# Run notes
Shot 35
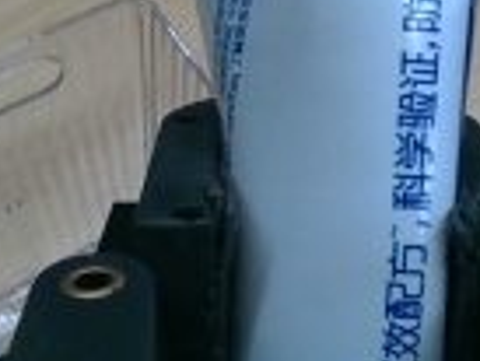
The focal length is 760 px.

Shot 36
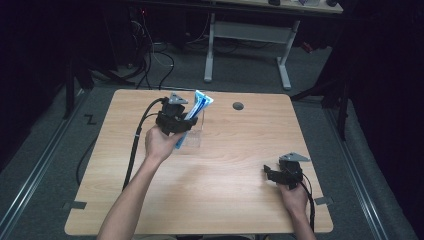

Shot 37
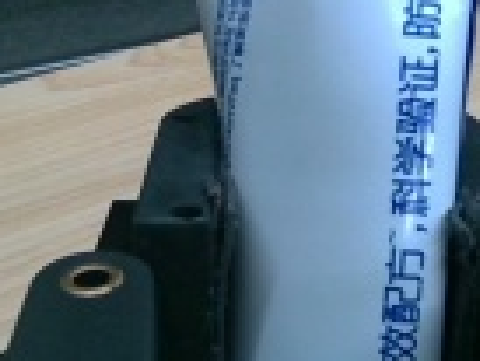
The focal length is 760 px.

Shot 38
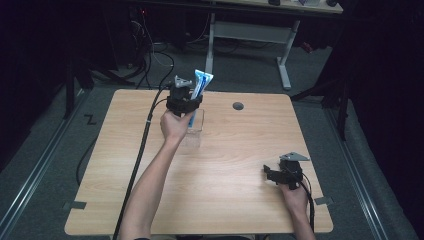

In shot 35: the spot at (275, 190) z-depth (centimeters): 8
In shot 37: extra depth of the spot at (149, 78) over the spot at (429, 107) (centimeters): 31
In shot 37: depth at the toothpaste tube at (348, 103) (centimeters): 8
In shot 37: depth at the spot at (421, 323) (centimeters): 8
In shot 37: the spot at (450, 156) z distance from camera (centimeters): 8
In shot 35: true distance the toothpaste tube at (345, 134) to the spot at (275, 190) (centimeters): 1
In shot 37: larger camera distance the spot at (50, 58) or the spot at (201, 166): spot at (50, 58)
